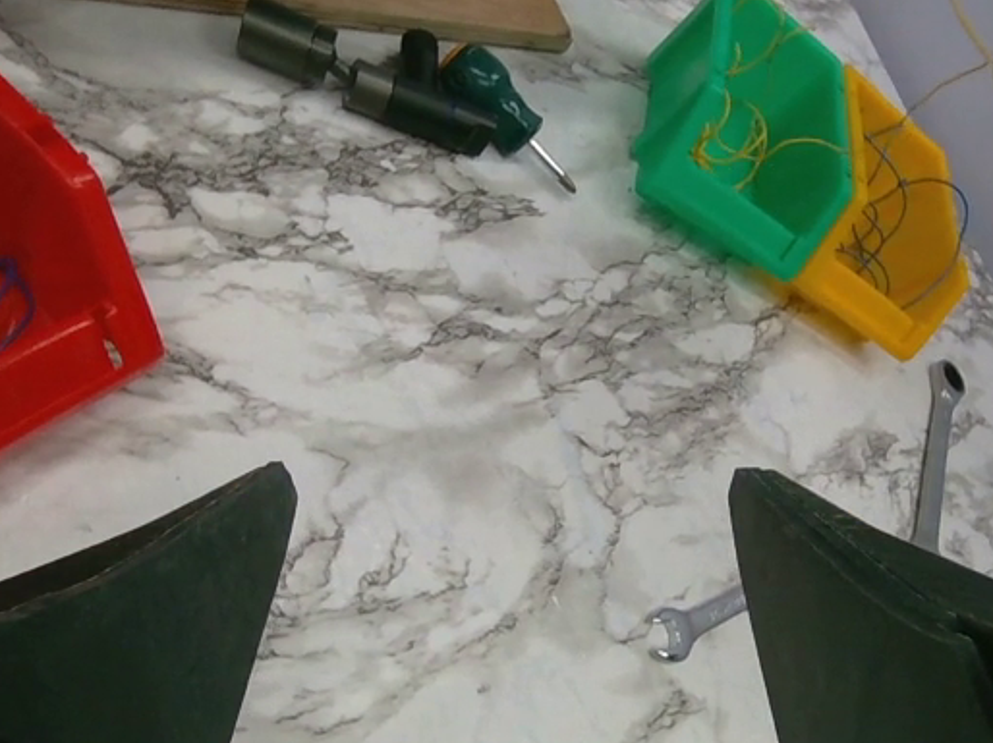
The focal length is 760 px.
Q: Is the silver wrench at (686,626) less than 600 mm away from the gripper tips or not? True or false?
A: True.
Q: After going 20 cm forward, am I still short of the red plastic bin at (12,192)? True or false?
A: False.
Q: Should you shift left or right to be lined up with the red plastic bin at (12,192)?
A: Left.
